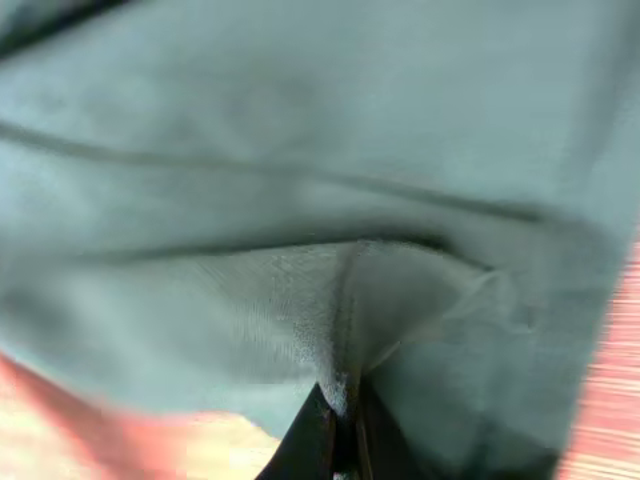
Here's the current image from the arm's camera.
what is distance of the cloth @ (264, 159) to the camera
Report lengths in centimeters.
15.6 cm

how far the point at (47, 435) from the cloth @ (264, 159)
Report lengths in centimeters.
29.2 cm

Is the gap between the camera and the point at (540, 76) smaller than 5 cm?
No

